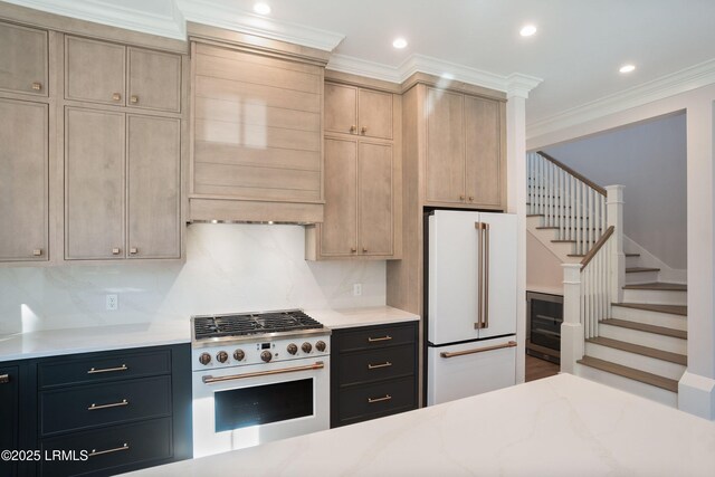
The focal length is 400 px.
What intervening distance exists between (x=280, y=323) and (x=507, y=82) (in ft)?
8.66

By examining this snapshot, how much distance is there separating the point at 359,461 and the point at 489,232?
237 centimetres

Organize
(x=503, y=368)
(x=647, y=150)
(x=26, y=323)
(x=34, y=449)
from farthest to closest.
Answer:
(x=647, y=150) > (x=503, y=368) > (x=26, y=323) > (x=34, y=449)

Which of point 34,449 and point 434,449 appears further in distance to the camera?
point 34,449

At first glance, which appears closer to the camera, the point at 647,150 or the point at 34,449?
the point at 34,449

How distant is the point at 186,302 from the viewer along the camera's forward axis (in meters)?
2.80

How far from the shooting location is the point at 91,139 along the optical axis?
7.64ft

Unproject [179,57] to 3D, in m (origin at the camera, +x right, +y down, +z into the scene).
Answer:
(-1.14, -1.16, 2.54)

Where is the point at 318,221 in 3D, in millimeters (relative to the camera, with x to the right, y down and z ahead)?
(-272, -118, 2807)

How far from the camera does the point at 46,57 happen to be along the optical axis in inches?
88.4

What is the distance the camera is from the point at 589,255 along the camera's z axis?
4539 mm

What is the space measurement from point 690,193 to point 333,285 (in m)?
2.98

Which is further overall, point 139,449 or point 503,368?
point 503,368

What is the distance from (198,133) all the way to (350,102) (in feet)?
3.86

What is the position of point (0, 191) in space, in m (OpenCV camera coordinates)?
(-1.93, -0.25, 2.14)

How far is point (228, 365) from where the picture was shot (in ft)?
7.49

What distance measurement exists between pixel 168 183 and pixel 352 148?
1.33 m

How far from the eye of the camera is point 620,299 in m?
4.68

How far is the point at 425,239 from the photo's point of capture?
2.98 meters

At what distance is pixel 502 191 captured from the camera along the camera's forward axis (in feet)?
11.0

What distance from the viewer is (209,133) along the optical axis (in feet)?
8.12

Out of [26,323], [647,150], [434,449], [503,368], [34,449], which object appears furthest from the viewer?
[647,150]

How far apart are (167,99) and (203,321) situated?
4.76ft
